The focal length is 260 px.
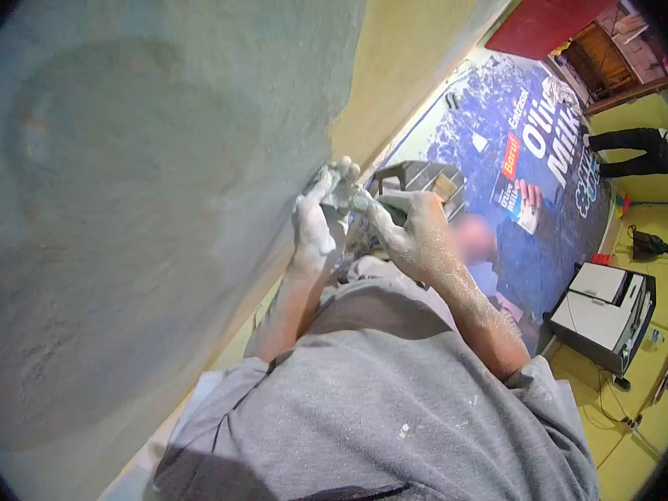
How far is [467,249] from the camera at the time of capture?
1.386m

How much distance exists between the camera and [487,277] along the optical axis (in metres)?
1.333

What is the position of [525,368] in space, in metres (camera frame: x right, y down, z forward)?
(0.226, 0.137, 0.214)

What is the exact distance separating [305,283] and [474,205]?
139.4cm

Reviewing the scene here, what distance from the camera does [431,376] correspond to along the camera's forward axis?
0.202m

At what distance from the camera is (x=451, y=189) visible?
89.6 centimetres

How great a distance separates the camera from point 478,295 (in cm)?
22.7

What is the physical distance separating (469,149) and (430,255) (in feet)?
4.892

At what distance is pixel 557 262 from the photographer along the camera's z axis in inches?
55.09

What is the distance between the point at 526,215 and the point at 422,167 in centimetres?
108.9

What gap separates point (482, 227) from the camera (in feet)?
4.543

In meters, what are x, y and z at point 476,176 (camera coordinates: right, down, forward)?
(0.874, -0.451, 1.348)

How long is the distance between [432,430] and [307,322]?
239 mm

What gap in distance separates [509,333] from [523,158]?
173.6cm

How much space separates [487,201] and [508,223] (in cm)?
21.9

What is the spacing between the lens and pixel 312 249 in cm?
32.3

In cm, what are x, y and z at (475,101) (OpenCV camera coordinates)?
(95.8, -99.9, 131.5)

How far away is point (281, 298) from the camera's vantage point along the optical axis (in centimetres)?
34.2
